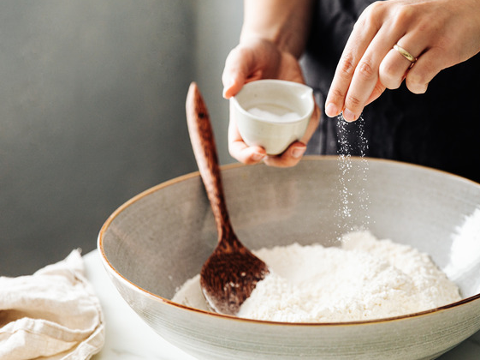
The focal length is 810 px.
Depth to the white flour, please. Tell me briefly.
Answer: The depth is 61.7 cm.
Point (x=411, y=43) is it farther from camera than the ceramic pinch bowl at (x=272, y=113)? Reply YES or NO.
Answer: NO
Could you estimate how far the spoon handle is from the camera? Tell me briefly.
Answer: I'd say 68.2 cm.
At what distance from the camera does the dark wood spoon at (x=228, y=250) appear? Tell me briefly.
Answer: It's 64.9 cm away.
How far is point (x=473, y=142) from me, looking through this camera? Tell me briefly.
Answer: 73.8 cm.
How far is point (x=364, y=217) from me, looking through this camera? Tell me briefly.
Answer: Estimated at 70.6 cm.
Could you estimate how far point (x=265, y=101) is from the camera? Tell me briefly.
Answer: Around 70.6 cm.
